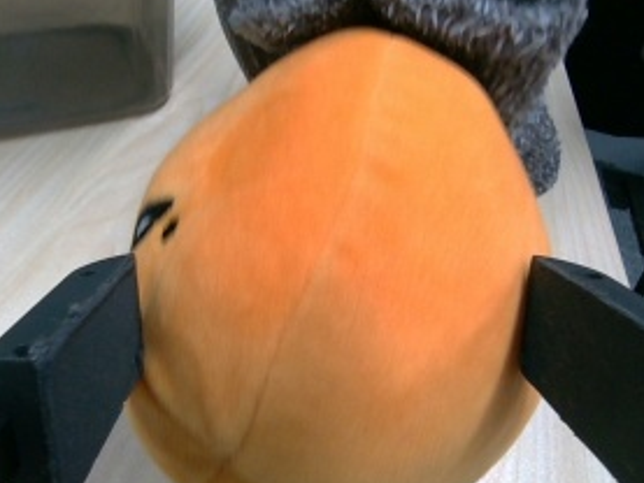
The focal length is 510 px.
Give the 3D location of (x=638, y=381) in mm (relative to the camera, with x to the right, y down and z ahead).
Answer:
(44, 19, 72)

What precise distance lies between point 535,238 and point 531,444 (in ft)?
0.359

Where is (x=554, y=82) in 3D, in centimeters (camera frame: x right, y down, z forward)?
(16.4, -11.3, 37.0)

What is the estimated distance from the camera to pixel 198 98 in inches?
11.91

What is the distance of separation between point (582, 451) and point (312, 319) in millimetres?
154

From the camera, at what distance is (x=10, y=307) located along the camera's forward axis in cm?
18.8

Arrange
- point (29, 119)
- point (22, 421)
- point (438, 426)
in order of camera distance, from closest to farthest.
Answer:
point (22, 421)
point (438, 426)
point (29, 119)

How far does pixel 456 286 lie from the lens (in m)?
0.087

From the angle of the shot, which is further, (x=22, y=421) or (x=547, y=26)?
(x=547, y=26)

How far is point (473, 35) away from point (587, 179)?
0.201 meters

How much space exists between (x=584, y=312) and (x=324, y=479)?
0.164 ft

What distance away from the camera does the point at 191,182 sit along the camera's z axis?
3.88 inches

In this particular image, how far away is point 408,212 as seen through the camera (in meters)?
0.085

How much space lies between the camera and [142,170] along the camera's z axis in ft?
0.828

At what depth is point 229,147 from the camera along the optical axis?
0.097 meters

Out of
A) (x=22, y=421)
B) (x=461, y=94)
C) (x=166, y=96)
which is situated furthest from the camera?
(x=166, y=96)

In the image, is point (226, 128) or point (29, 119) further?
point (29, 119)

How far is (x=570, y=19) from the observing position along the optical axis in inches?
5.24

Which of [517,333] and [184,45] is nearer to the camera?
[517,333]

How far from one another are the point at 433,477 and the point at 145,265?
66 millimetres

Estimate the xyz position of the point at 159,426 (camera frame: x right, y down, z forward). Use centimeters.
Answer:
(-3.0, 3.4, 9.0)

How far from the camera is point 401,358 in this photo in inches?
3.17
